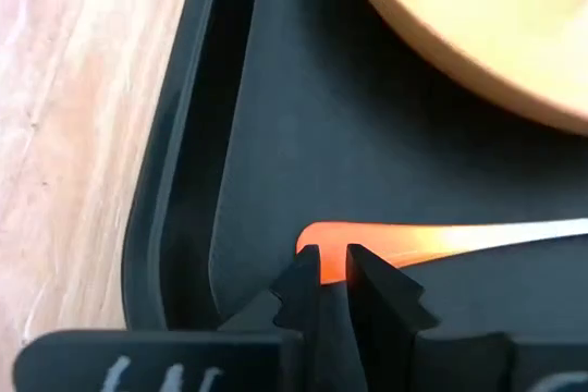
how far do the fingers have to go forward to get to the tray at pixel (181, 185)
Answer:
I'd say 0.007 m.
Operator question: is the tray at pixel (181, 185) to the gripper's left in this view? Reply YES or NO.
Answer:
YES
